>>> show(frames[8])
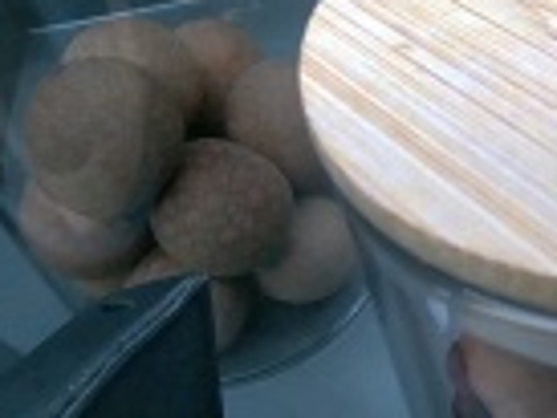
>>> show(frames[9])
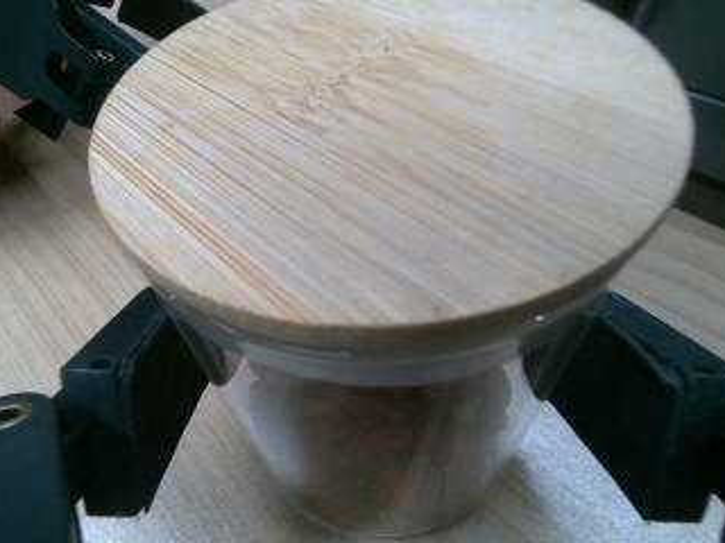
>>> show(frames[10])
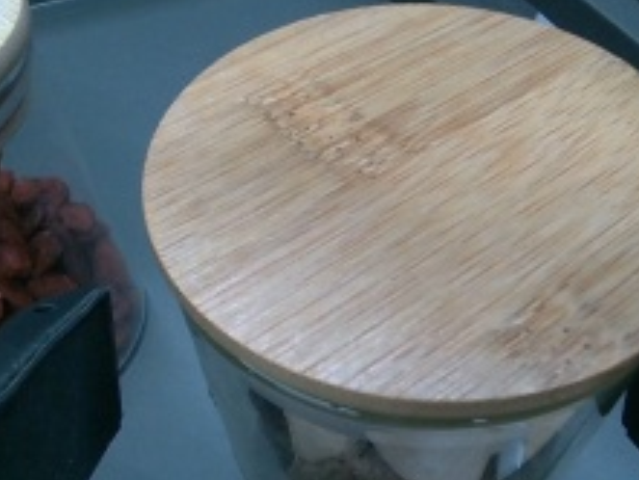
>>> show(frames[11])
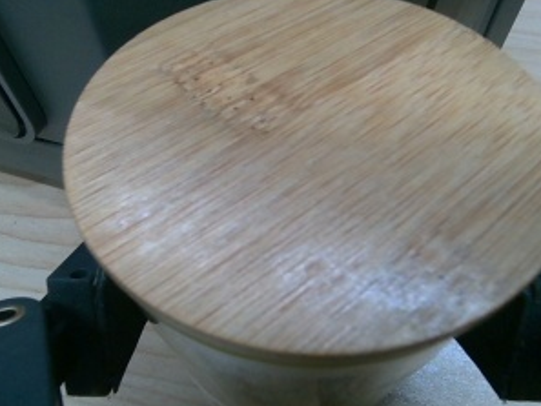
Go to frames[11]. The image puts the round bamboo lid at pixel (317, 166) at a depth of 4 cm.
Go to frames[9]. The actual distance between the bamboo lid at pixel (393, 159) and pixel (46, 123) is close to 15 cm.
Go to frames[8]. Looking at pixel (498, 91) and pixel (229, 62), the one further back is pixel (229, 62).
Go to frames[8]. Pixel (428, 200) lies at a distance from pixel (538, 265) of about 1 cm.
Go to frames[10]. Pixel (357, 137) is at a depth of 8 cm.
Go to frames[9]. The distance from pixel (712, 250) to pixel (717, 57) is 5 cm.
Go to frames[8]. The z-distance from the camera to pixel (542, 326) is 6 cm.
